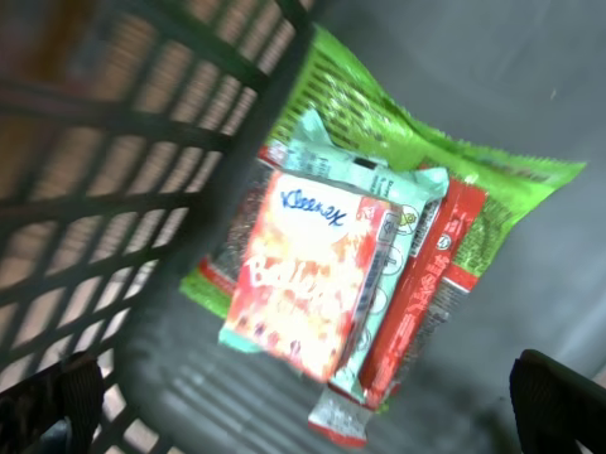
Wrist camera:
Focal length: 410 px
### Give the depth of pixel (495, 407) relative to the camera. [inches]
about 9.4in

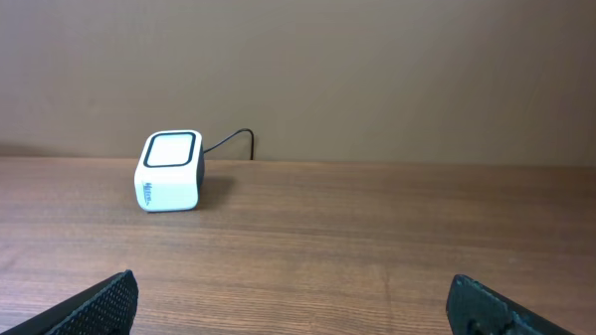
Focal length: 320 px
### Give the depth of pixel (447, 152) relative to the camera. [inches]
about 24.2in

